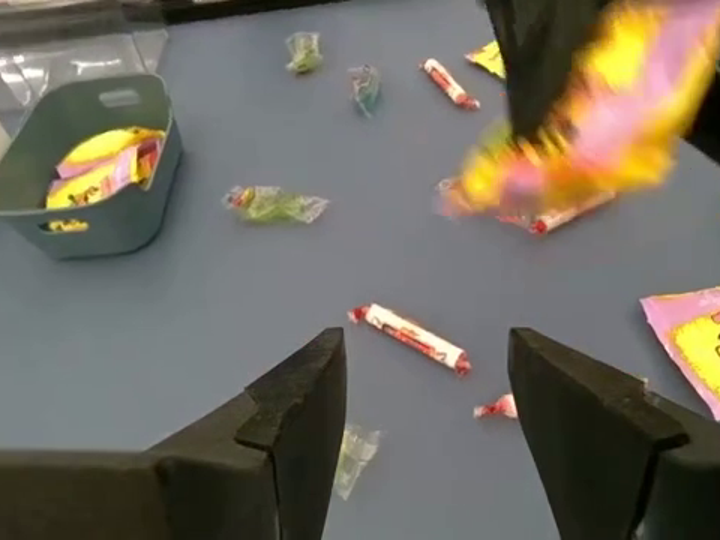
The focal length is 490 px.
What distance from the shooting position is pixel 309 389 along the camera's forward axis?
7.5 cm

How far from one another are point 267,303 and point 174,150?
0.571ft

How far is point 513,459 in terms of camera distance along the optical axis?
0.795 feet

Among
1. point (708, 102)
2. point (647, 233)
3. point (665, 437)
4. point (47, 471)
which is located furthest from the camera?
point (647, 233)

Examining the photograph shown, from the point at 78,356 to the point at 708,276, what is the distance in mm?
402

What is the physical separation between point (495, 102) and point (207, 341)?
12.38 inches

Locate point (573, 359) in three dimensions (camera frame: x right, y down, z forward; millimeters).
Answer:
(38, 16, 84)

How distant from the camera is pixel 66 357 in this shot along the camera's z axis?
312 mm

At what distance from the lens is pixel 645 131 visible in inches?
3.84

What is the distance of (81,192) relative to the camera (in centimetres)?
36.7

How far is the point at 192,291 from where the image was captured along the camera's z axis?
1.095ft

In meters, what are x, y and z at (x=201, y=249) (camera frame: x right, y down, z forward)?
(-0.114, -0.014, 0.356)

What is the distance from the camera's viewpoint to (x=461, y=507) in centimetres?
23.2

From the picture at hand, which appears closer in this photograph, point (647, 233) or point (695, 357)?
point (695, 357)

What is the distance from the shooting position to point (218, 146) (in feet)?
1.412

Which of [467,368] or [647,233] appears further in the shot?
[647,233]

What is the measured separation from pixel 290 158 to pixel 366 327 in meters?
0.180

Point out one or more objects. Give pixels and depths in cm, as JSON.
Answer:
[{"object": "pink-white stick", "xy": [410, 338], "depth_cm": 28.5}]
